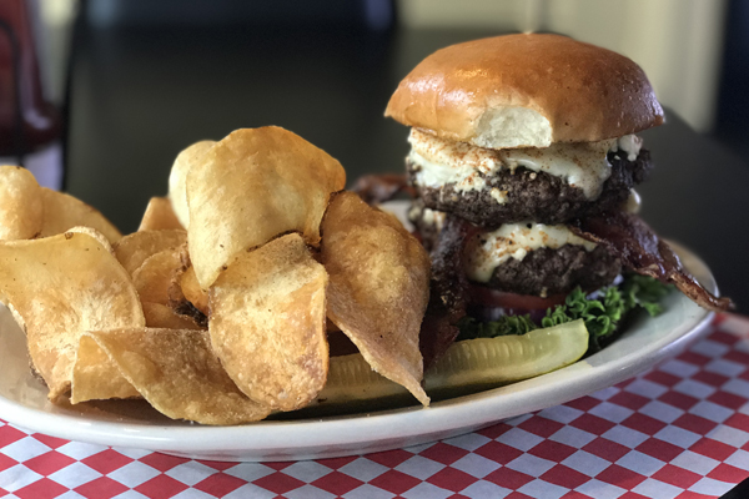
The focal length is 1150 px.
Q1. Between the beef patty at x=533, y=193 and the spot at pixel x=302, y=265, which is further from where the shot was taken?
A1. the beef patty at x=533, y=193

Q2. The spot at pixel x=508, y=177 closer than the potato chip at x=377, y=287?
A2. no

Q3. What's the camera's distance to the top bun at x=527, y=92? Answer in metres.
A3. 0.457 metres

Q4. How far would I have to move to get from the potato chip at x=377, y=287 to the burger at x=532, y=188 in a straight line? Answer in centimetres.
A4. 9.7 centimetres

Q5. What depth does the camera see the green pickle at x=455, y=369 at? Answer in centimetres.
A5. 44.0 centimetres

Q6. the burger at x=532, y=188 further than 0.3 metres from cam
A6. yes

